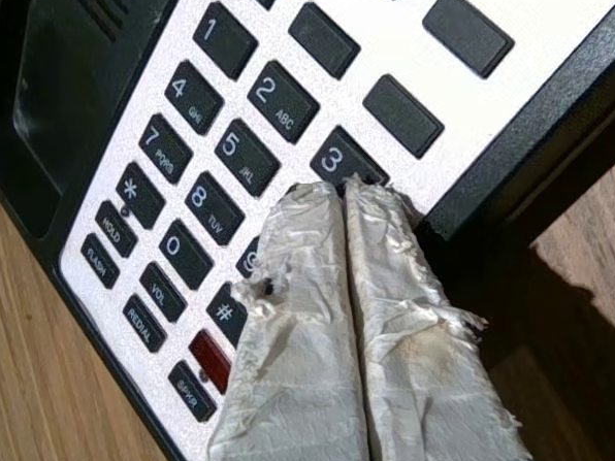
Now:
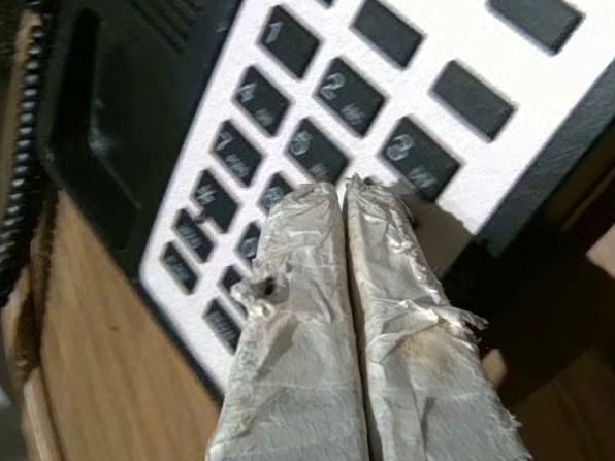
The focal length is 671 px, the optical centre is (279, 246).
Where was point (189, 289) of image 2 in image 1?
[108, 283]
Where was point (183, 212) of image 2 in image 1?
[106, 204]
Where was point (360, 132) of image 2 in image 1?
[291, 139]
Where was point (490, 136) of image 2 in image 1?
[418, 153]
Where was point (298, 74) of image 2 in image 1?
[233, 74]
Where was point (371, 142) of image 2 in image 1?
[303, 150]
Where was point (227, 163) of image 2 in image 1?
[155, 158]
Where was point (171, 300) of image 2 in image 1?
[90, 293]
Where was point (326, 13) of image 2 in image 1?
[264, 15]
